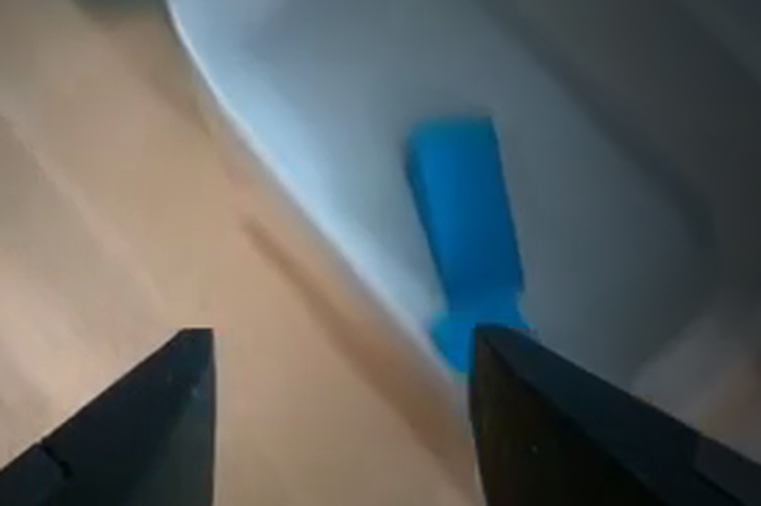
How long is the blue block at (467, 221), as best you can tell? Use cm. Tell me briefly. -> Somewhere around 6.5 cm.
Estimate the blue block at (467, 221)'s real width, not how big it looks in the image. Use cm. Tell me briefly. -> Close to 3.1 cm.
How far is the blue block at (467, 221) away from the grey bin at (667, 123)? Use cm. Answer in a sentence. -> The distance is about 8.3 cm.
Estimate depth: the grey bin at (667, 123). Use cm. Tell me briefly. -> Roughly 33.0 cm from the viewpoint.
